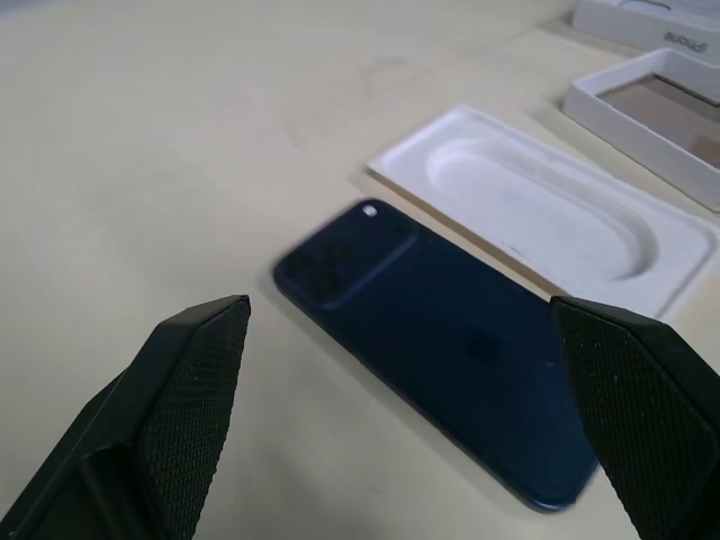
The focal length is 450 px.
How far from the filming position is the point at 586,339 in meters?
0.086

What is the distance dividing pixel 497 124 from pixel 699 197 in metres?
0.119

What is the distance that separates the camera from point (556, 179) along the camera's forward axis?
10.00 inches

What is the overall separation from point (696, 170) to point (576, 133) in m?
0.071

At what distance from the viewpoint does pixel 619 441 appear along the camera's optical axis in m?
0.076

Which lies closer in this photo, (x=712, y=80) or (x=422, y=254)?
(x=422, y=254)

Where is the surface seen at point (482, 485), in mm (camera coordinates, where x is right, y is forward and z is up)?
(42, 152, -74)

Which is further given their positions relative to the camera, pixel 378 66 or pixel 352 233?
pixel 378 66

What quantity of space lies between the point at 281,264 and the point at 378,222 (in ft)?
0.177

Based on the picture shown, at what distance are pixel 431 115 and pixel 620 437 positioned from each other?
0.264 metres

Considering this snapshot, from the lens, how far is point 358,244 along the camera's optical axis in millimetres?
219

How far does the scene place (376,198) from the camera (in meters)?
0.240

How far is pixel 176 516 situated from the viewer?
65mm

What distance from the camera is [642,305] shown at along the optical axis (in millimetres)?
195

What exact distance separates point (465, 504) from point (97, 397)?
0.128 metres

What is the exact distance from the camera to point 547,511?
0.144m

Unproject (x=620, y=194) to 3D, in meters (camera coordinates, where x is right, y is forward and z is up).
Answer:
(0.144, 0.242, 0.043)

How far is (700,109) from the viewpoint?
11.32 inches

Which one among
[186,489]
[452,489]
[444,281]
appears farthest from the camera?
[444,281]

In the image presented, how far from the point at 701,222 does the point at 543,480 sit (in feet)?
0.537

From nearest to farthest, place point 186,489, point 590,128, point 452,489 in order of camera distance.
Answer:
point 186,489
point 452,489
point 590,128

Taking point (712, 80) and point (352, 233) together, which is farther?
point (712, 80)

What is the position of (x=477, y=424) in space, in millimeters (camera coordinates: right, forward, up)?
(42, 159, -55)
